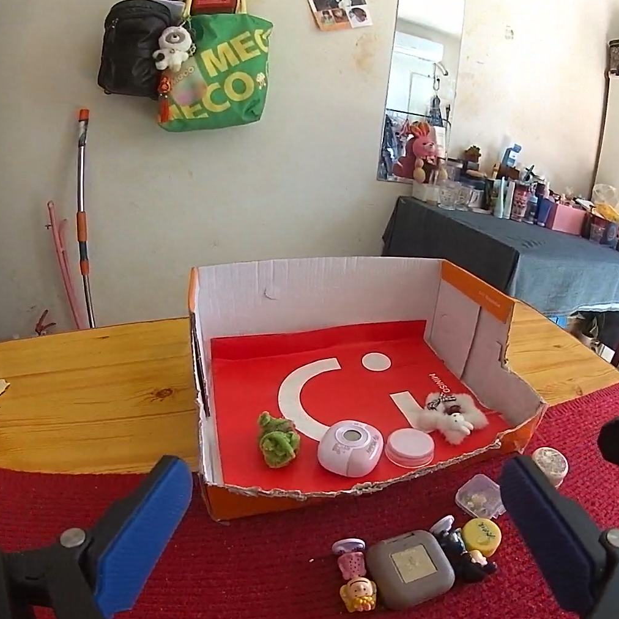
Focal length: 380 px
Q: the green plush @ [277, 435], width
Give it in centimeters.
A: 3.1 cm.
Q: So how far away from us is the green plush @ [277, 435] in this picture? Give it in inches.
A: 10.4 in.
